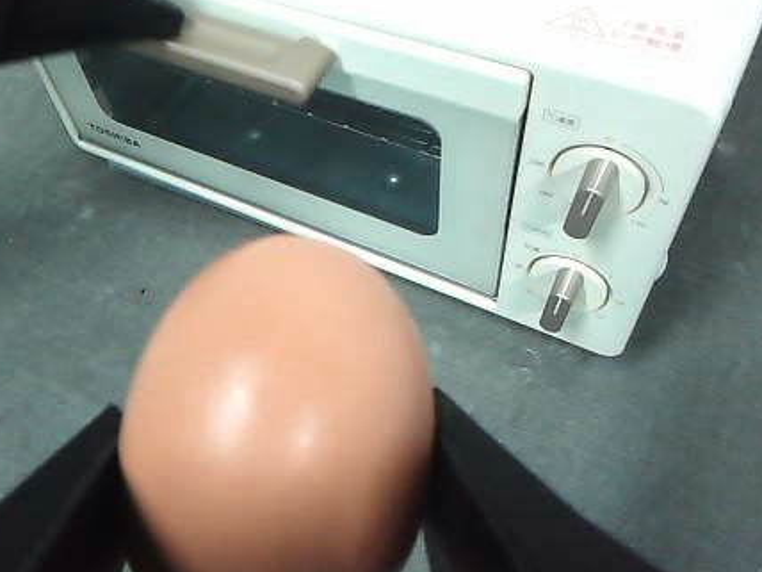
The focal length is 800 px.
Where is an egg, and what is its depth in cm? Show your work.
Location: (278, 424)
Opposite edges: (123, 422), (427, 476)
Span in the image = √((427 − 123)² + (476 − 422)²) = 309 px
Real span ≈ 3.8 cm
Distance from the camera = focal length × real span / span in the image = 800 × 3.8 / 309 = 9.8 cm
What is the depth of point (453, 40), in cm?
30.6
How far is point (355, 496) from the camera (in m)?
0.091
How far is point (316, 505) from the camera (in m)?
0.089
